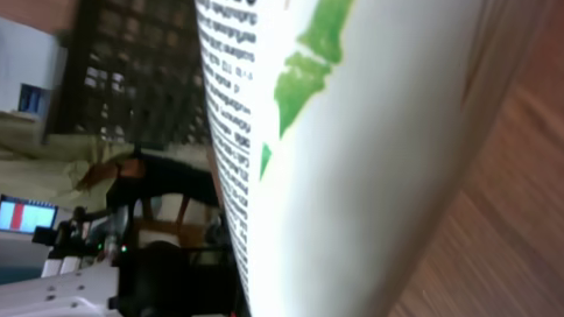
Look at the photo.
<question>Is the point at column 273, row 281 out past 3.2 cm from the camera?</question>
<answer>yes</answer>
